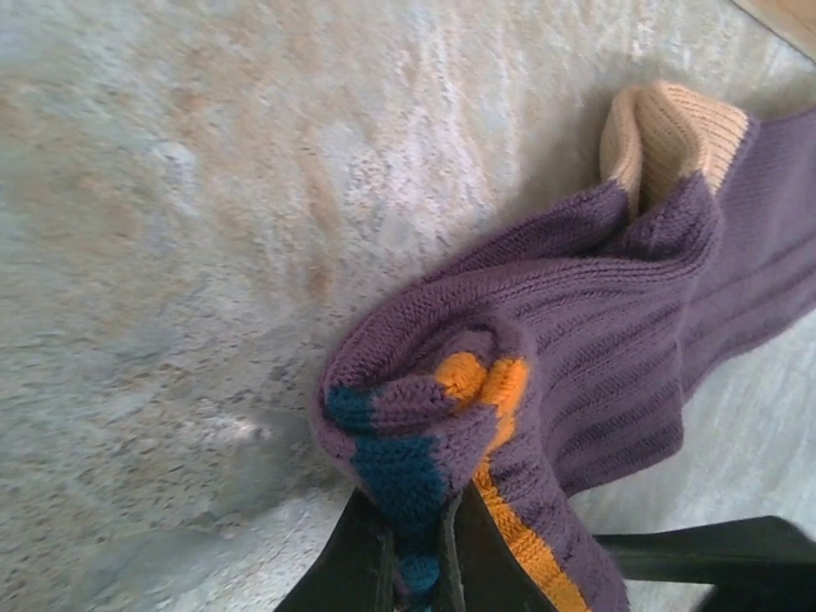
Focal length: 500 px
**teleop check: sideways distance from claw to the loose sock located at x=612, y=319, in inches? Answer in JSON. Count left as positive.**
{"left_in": -1.8}

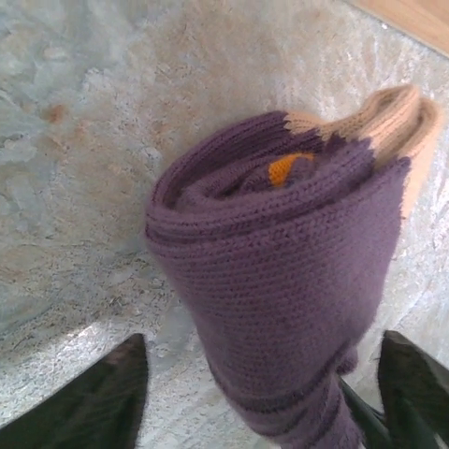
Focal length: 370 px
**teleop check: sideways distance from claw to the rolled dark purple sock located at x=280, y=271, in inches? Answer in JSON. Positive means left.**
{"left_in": -0.1}

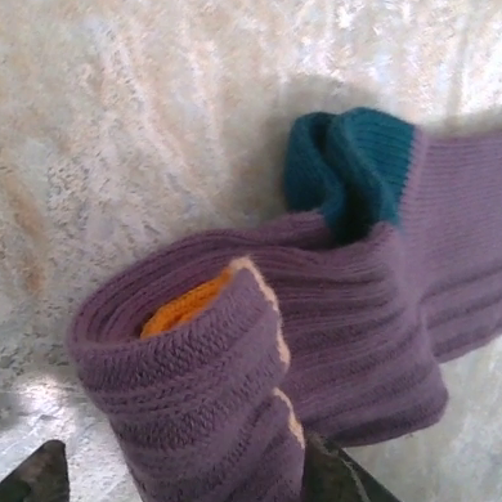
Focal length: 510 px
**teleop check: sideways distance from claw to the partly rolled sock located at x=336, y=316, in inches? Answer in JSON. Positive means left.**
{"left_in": -1.5}

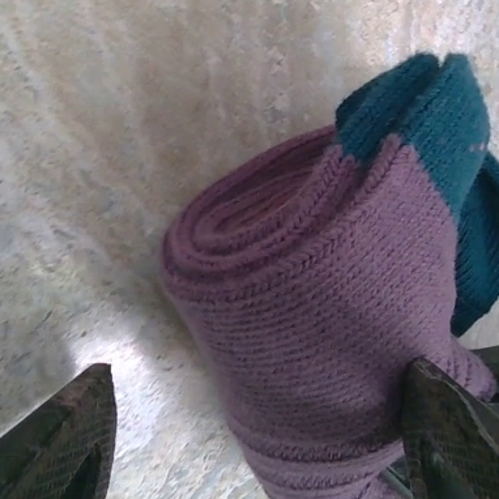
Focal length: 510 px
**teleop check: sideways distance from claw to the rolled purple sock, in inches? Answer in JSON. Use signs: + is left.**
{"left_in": -0.4}

